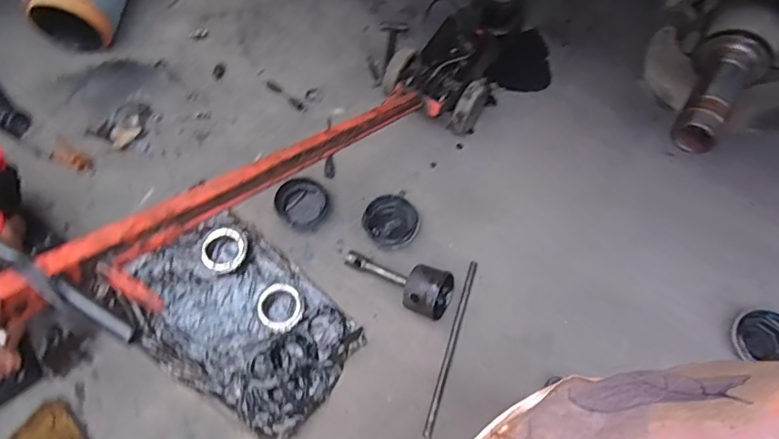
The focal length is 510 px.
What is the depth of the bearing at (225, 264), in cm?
151.7
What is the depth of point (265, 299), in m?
1.438
